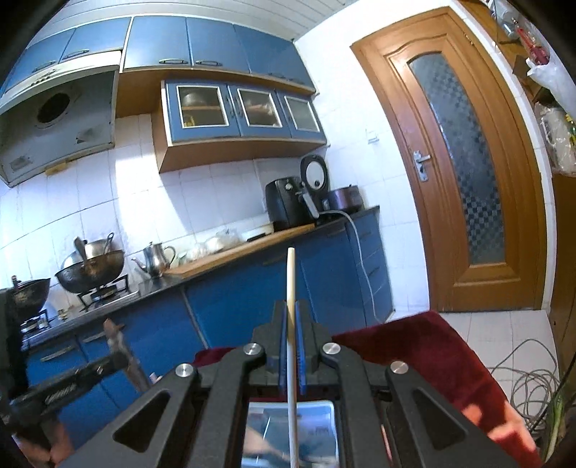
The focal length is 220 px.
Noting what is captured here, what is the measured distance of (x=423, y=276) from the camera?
4.091ft

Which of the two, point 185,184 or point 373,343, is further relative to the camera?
point 185,184

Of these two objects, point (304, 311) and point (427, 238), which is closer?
point (304, 311)

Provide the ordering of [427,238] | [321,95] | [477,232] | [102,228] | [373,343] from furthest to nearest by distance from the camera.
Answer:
[321,95]
[427,238]
[477,232]
[102,228]
[373,343]

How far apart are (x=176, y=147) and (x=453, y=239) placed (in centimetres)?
150.8

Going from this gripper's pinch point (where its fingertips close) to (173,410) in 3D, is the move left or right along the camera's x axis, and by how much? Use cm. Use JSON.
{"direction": "left", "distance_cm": 3.5}

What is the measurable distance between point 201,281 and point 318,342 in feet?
2.006

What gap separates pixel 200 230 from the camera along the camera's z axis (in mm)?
1133

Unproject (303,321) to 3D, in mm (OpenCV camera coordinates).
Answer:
(7, 33, 99)

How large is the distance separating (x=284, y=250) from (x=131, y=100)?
1122mm

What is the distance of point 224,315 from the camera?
66.6cm

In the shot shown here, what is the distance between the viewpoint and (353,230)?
1.165m

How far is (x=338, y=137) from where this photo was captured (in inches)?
54.39

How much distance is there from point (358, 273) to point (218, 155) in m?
1.008

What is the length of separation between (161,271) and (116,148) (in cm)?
72.9

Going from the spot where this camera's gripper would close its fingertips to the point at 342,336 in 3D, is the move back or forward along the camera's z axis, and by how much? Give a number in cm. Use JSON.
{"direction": "forward", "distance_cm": 30.1}

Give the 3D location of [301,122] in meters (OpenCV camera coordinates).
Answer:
(0.087, -0.839, 1.282)

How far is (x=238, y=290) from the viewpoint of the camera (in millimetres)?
708

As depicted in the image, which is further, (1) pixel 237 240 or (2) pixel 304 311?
(1) pixel 237 240

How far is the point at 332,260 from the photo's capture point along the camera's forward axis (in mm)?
1036

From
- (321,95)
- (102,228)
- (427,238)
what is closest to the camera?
(102,228)

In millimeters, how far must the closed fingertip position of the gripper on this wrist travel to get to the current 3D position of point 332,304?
937

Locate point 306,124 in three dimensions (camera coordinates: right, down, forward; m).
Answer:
(0.121, -0.848, 1.313)

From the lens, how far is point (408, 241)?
126.6 cm

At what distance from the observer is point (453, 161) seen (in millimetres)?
892

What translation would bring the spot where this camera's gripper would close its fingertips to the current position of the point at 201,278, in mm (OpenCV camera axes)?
(-265, 51, 499)

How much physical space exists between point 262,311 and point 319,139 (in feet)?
3.962
